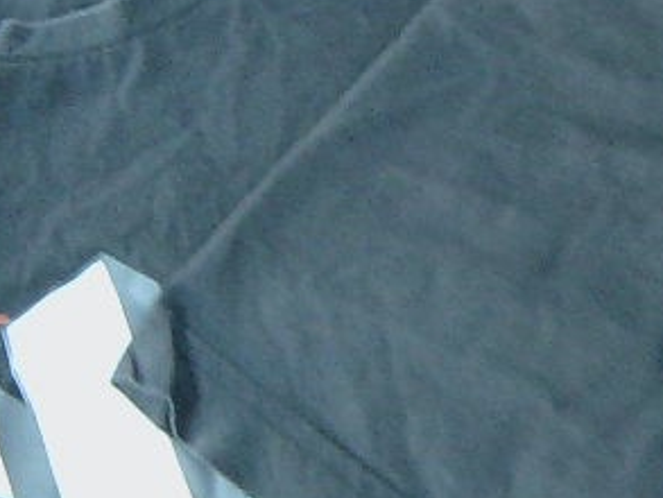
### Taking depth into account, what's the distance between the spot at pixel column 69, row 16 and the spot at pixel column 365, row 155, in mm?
about 135 millimetres

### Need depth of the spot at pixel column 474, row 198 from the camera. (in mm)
about 310 millimetres

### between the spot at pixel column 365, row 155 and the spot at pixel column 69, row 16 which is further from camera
the spot at pixel column 69, row 16

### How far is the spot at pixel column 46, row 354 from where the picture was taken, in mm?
about 336 millimetres

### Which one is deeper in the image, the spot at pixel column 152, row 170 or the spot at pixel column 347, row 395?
the spot at pixel column 152, row 170

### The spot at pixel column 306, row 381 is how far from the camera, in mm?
about 297 millimetres

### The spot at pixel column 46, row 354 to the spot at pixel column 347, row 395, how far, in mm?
about 103 millimetres

